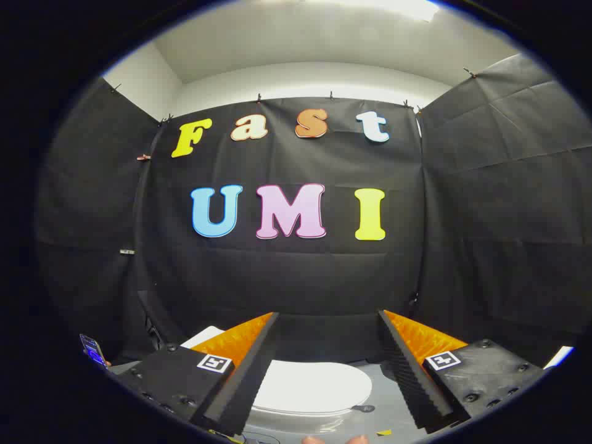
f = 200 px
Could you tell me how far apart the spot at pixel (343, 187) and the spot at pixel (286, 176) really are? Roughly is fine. 311 mm
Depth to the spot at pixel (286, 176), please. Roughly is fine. 1066 mm
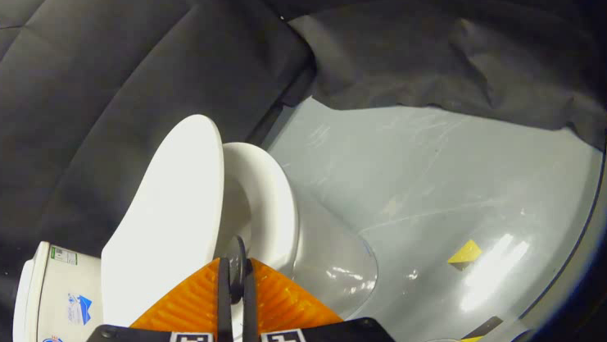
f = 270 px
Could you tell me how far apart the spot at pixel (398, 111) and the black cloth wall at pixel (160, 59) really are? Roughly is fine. 678 mm
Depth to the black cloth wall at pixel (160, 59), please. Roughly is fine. 561 mm
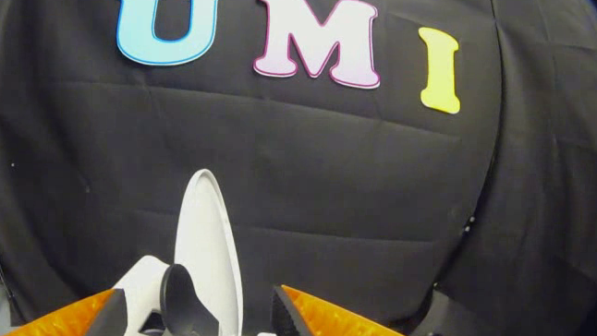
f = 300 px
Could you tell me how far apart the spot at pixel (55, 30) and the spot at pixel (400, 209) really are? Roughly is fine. 1224 mm
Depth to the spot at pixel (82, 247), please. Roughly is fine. 744 mm
